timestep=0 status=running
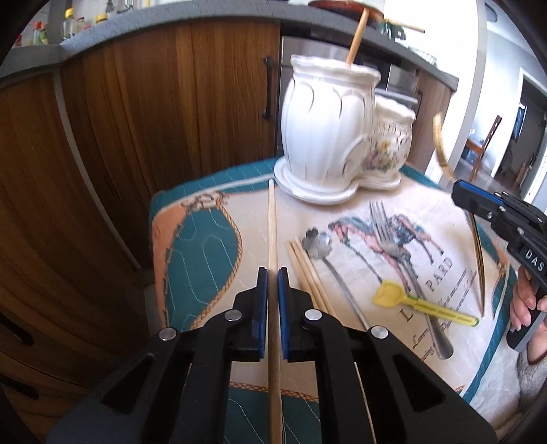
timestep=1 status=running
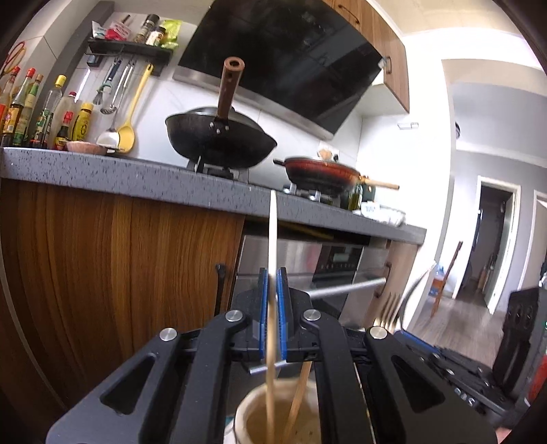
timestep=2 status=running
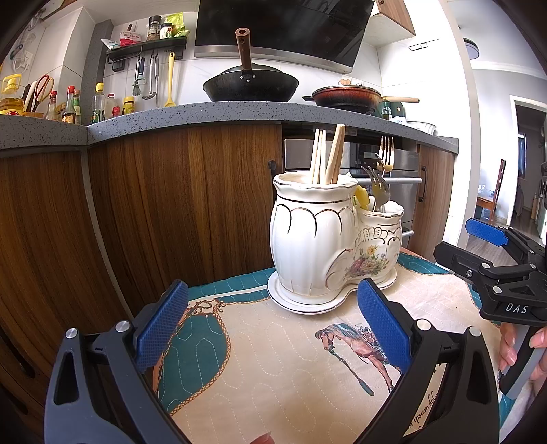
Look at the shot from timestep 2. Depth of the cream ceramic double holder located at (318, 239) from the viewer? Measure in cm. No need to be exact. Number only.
18

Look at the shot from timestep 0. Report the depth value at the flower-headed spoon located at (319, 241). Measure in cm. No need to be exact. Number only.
19

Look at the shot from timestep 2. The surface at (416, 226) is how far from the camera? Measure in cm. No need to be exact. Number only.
76

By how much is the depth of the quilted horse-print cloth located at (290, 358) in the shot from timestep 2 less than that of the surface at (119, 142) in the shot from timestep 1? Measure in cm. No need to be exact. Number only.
42

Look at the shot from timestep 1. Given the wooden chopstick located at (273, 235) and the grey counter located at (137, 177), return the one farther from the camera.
grey counter

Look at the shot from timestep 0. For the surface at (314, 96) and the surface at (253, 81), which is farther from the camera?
surface at (253, 81)

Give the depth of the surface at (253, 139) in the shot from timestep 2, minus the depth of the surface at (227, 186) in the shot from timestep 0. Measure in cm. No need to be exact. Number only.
20

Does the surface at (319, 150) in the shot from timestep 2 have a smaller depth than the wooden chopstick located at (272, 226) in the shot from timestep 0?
No.

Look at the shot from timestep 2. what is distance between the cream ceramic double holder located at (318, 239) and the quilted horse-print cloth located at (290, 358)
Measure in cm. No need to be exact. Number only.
12

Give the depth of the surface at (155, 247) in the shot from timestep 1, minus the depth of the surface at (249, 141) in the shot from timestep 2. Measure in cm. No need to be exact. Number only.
-16

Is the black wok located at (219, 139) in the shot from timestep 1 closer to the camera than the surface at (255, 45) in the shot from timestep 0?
No.

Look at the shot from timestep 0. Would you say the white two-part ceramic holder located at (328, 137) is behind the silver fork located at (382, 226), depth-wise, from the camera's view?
No.

